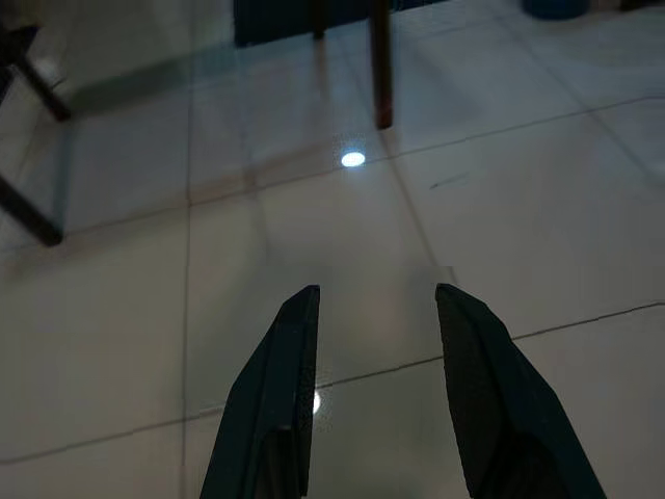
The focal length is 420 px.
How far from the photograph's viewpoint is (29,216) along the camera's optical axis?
96.0 cm

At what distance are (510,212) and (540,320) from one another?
9.49 inches

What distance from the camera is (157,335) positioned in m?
0.856

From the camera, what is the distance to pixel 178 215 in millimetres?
1024

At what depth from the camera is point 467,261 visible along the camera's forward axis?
2.767 ft

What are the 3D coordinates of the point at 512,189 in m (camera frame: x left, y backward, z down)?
(-0.394, -0.922, -0.119)

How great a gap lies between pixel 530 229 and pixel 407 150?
0.344m

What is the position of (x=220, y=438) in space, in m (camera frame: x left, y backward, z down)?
(0.018, -0.069, 0.032)

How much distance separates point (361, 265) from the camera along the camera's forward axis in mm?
871

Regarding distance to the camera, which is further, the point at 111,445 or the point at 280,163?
the point at 280,163

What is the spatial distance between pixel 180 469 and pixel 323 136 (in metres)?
0.807

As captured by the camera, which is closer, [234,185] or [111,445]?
[111,445]

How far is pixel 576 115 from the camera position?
40.15 inches

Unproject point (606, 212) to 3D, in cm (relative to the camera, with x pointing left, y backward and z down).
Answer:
(-56.3, -86.5, -6.5)

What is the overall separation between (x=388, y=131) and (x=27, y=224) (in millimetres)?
882

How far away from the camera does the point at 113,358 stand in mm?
845

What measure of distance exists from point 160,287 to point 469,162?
75.0 centimetres

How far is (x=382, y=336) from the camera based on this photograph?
78.5 cm

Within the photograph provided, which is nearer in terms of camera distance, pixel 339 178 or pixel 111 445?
pixel 111 445

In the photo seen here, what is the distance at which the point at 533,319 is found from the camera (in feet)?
2.521
